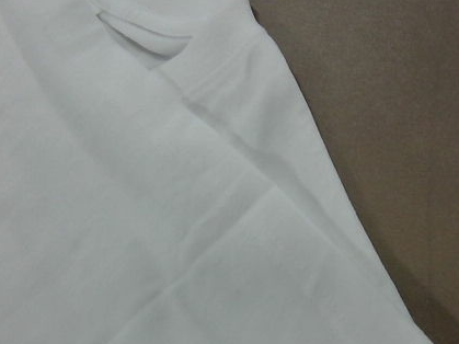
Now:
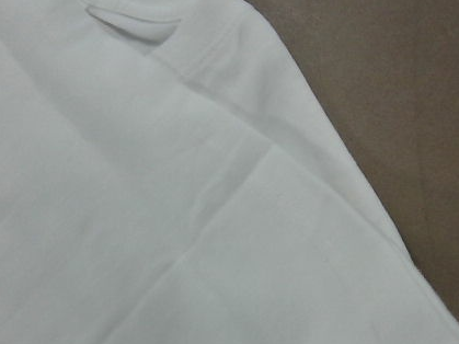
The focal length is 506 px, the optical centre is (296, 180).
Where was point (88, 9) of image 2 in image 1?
[99, 14]
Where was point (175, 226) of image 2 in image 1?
[166, 257]
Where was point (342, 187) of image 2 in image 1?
[340, 239]
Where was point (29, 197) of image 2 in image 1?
[24, 207]
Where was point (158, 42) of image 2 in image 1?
[166, 57]
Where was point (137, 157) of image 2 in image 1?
[134, 179]
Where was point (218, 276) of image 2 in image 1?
[204, 317]
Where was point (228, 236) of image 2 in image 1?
[218, 275]
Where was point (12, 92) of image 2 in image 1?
[18, 94]
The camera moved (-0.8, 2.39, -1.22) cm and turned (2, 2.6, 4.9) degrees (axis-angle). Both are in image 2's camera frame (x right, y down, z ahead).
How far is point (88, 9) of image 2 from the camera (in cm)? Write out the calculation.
Same point in image 1: (99, 14)
Lens distortion: small
With the camera's turn undone = (99, 14) rotated by (-2, -2.6, -4.9) degrees = (61, 49)
Parallax in y = 49 - 9 = 40 px
Pixels from centre = 49 - 180 = -131 px
Depth = (focal length × move down - pixels from centre × move ahead) / parallax = (506 × 2.39 - (-131) × (-1.22)) / 40 = (1209.34 - 159.82) / 40 = 1049.52 / 40 = 26.2 cm
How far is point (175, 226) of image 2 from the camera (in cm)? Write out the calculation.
Same point in image 1: (166, 257)
Lens distortion: small
With the camera's turn undone = (166, 257) rotated by (-2, -2.6, -4.9) degrees = (148, 288)
Parallax in y = 288 - 226 = 62 px
Pixels from centre = 288 - 180 = 108 px
Depth = (focal length × move down - pixels from centre × move ahead) / parallax = (506 × 2.39 - 108 × (-1.22)) / 62 = (1209.34 - (-131.76)) / 62 = 1341.1 / 62 = 21.6 cm
